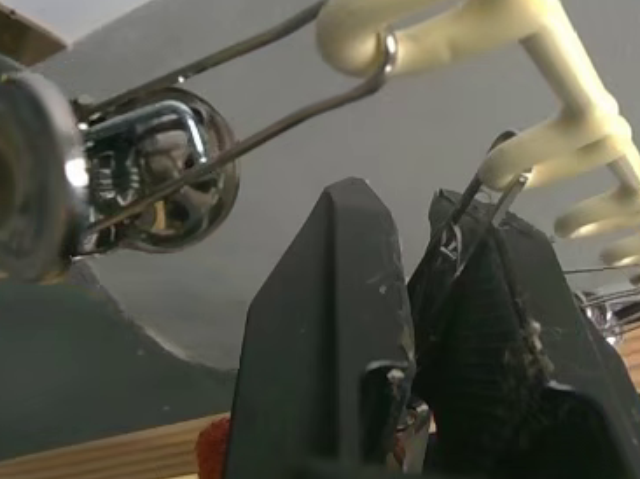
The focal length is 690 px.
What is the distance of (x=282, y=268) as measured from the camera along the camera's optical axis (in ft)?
0.257

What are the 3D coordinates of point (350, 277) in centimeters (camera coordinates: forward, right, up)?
(7.2, 0.3, -0.4)

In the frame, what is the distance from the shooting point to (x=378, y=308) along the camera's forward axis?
0.070 metres

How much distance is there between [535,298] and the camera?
0.234 feet

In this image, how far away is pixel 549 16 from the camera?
74 millimetres

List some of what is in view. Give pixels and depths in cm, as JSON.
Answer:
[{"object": "clip", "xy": [483, 214], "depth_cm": 8.2}]

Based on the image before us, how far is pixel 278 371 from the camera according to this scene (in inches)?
2.65

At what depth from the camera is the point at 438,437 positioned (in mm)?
78

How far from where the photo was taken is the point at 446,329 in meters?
0.080

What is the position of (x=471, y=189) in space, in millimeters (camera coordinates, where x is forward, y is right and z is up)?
(88, 19, 6)

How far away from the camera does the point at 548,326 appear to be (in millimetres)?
69
